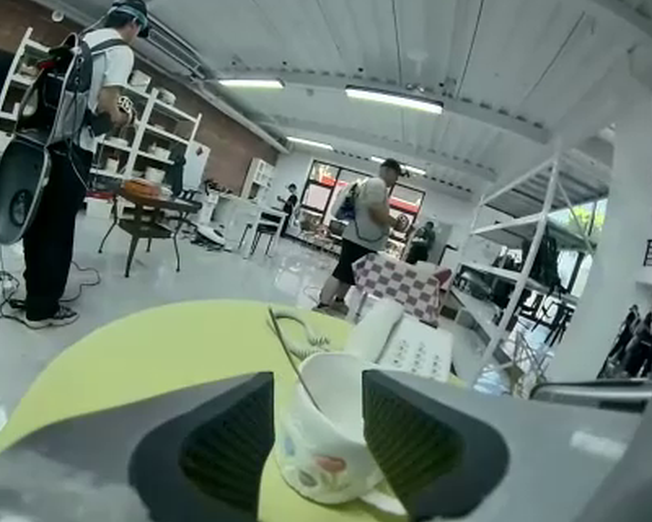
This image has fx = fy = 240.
> Which is closer to where the photo was taken from, the spot at <227, 160> or the spot at <175, 38>?
The spot at <175, 38>
> Based on this photo, what's the distance between the spot at <189, 364> and the spot at <212, 160>? In cm, please.
Approx. 475 cm
> Please estimate how far the spot at <175, 38> lies from the spot at <201, 136>. In cm, please.
Approx. 173 cm
> Which lies at a shorter distance from the camera: the spot at <336, 281> or the spot at <212, 160>?
The spot at <336, 281>
> Which one is closer to the lens, the spot at <279, 186> or the spot at <189, 364>, in this image?
The spot at <189, 364>
> Looking at this photo, what's the depth of the spot at <201, 136>? In cm, please.
Approx. 376 cm
> What is the distance between the spot at <227, 160> and the spot at <336, 281>, measured point to point? In cm, please.
Approx. 362 cm
